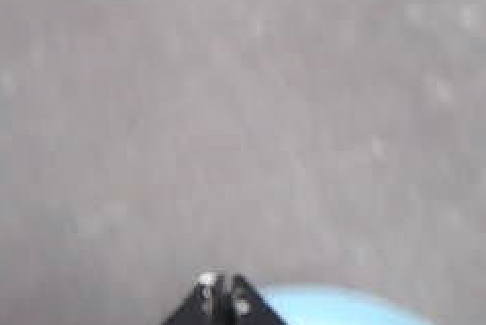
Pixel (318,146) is 0.0 cm above the table.
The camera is 41.3 cm above the table.
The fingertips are 30.2 cm off the table.
